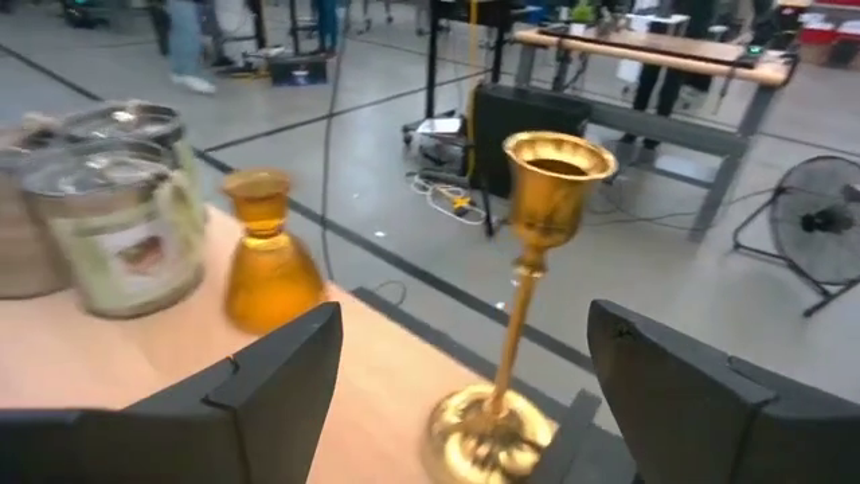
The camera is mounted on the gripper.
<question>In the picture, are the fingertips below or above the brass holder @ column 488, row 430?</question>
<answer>above</answer>
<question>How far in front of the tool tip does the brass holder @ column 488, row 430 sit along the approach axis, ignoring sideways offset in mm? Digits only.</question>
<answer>73</answer>
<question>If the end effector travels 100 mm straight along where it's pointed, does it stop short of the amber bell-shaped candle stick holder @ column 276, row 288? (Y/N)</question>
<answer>Y</answer>
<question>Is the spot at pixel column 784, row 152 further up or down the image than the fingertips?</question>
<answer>up</answer>
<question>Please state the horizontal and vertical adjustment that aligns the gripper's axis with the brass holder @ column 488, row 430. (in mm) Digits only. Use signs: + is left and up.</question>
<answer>(-20, -106)</answer>
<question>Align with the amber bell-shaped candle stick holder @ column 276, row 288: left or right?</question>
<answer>left</answer>
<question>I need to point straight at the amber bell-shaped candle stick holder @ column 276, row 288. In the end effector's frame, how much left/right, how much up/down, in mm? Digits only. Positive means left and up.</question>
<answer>(105, -66)</answer>
